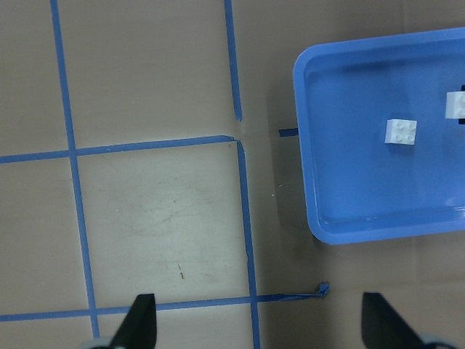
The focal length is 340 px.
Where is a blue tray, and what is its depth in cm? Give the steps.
Pixel: (372, 189)
Edge pixels: (377, 37), (398, 237)
Apparent size = sqrt((398 - 377)**2 + (237 - 37)**2) = 201 px
Actual size ~ 26.1 cm
Depth = focal length * actual size / apparent size = 340 * 26.1 / 201 = 44.1 cm
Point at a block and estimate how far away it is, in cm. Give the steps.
Pixel: (401, 131)
Edge pixels: (400, 143), (402, 119)
Apparent size = sqrt((402 - 400)**2 + (143 - 119)**2) = 24 px
Actual size ~ 3.2 cm
Depth = focal length * actual size / apparent size = 340 * 3.2 / 24 = 45.3 cm
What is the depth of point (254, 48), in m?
0.468
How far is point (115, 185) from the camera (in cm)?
48.7
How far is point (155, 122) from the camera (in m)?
0.479
